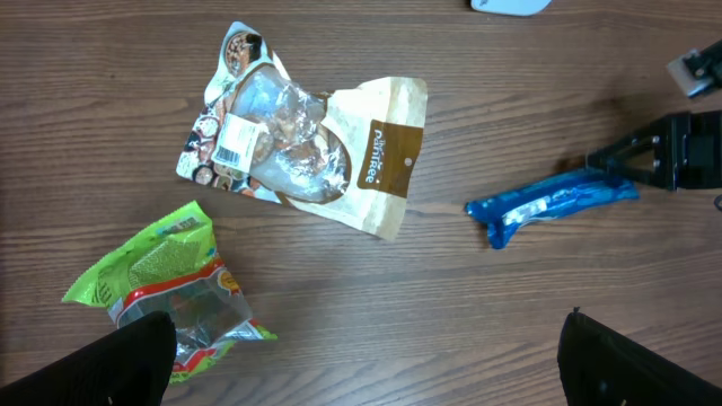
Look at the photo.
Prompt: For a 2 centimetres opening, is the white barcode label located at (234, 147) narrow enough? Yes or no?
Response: No.

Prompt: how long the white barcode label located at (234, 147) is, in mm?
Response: 46 millimetres.

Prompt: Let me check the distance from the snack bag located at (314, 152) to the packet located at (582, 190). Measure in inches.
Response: 11.2 inches.

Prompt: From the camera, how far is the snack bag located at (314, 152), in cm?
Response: 35.5 centimetres.

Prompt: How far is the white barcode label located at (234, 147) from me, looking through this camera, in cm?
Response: 34.1 centimetres.

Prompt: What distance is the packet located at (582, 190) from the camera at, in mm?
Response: 387 millimetres.

